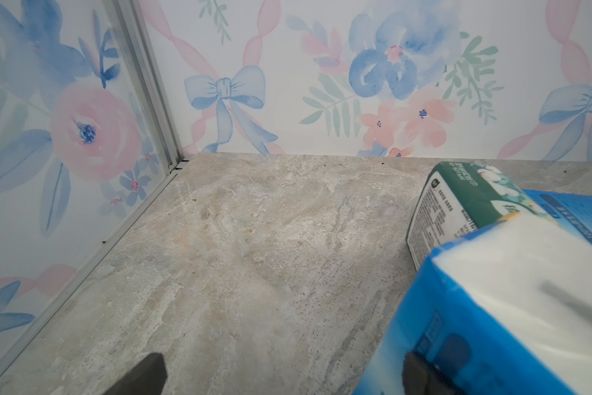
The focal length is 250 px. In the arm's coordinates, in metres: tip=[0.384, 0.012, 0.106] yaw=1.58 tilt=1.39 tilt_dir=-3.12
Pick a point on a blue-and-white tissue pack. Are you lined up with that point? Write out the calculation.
Blue-and-white tissue pack: at (520, 310)
Spot straight below the gripper: below the picture
Offset right in the picture ≈ 0.064 m
Offset up in the picture ≈ -0.007 m, ignoring height (the point only appears above the landing spot because of the viewpoint)
Picture right, in the arm's axes = (cos(yaw), sin(yaw)) = (cos(1.58), sin(1.58)) = (-0.009, 1.000)
Picture up, in the arm's axes = (-sin(yaw), cos(yaw)) = (-1.000, -0.009)
Move = offset right * picture right + offset up * picture up = 0.064 * (-0.009, 1.000) + (-0.007) * (-1.000, -0.009) = (0.006, 0.064) m
New position = tip + move = (0.384, 0.012) + (0.006, 0.064) = (0.390, 0.076) m
Length of the move = sqrt(0.006^2 + 0.064^2) = 0.064 m
Lined up (within 0.02 m)? 0.064 >= 0.02, so no
